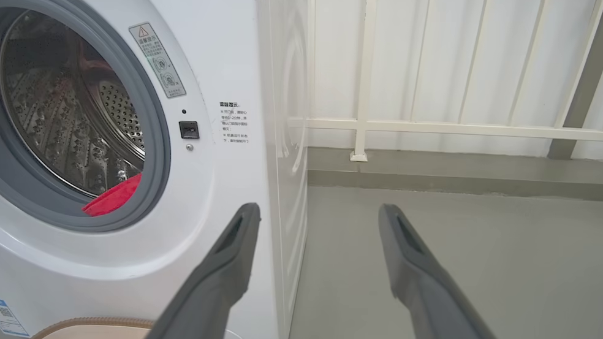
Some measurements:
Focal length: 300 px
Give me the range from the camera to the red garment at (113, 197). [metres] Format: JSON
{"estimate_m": 0.46}
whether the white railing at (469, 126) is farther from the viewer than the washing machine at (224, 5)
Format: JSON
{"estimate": true}
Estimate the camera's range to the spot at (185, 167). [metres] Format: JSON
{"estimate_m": 0.40}
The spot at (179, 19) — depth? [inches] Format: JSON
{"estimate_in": 12}
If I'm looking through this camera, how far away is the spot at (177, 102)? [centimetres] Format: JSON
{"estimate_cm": 37}
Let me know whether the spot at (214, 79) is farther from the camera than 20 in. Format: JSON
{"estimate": false}
